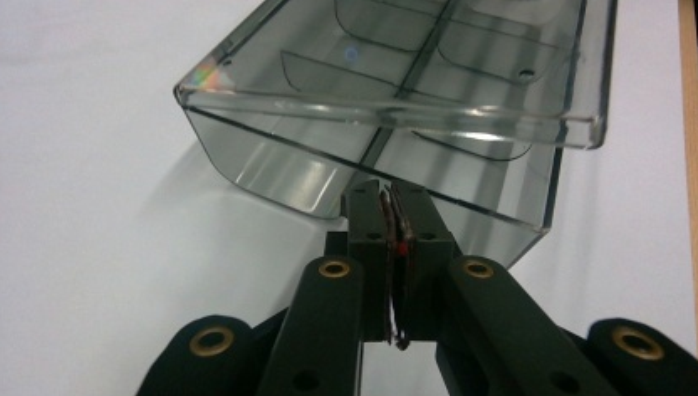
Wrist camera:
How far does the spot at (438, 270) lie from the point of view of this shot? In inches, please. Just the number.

2.9

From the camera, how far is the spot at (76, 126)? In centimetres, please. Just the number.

18.1

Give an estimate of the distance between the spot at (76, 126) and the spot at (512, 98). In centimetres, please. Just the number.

22.2

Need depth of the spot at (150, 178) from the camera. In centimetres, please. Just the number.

16.3

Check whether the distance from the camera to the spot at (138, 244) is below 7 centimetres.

Nope.

